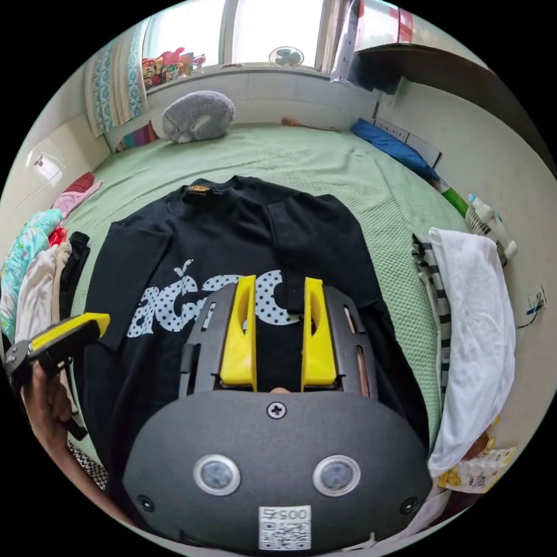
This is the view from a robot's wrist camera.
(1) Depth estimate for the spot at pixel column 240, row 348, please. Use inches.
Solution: Approximately 2.7 inches
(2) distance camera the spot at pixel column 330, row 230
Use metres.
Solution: Approximately 0.239 metres
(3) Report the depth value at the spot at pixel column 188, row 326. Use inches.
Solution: Approximately 7.1 inches
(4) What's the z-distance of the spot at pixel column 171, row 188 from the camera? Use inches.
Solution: Approximately 13.5 inches
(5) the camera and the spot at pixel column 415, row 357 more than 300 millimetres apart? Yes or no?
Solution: No
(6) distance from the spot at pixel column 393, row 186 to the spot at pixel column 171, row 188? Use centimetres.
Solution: Approximately 65.4 centimetres
